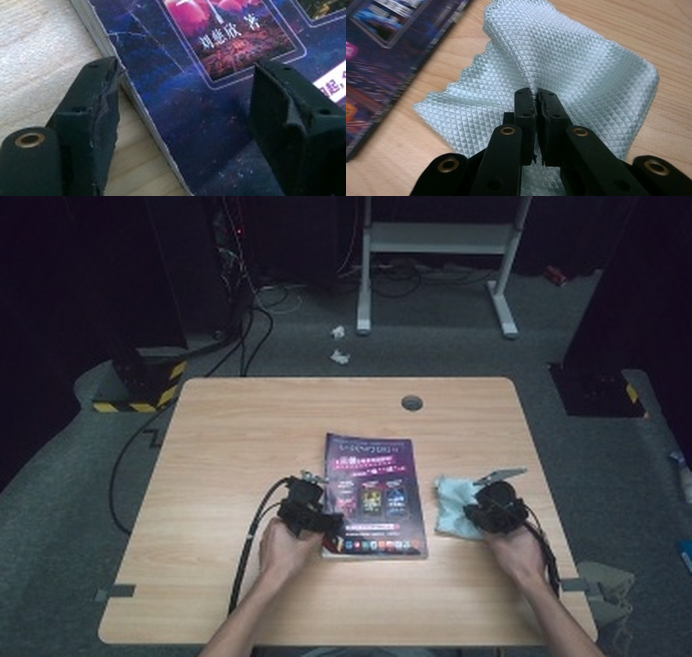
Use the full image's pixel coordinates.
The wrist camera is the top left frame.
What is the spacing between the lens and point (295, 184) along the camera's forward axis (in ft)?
0.25

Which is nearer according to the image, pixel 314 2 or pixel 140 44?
pixel 140 44

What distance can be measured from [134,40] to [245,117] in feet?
0.13

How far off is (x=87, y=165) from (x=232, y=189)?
44mm

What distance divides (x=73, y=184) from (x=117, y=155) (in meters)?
0.04

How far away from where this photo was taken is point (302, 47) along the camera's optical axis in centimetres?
10.8

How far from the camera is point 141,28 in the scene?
0.10 m

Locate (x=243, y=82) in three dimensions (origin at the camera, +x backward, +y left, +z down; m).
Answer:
(-0.101, -0.021, -0.005)

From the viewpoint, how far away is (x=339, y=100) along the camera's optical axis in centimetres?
10.7

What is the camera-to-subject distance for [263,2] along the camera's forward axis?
0.11 meters

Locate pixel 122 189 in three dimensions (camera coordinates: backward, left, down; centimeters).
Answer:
(-10.6, 1.6, 2.8)

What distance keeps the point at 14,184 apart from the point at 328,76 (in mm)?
95

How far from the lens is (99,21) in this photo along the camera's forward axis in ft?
0.31

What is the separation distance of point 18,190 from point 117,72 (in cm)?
4.3

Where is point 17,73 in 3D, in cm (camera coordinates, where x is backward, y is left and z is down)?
(-10.4, 5.1, -0.8)

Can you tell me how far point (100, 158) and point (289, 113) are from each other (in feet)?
0.14

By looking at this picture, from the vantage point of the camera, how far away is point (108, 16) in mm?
96

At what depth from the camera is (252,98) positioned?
0.10 m

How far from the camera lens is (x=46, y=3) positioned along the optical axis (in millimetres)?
111
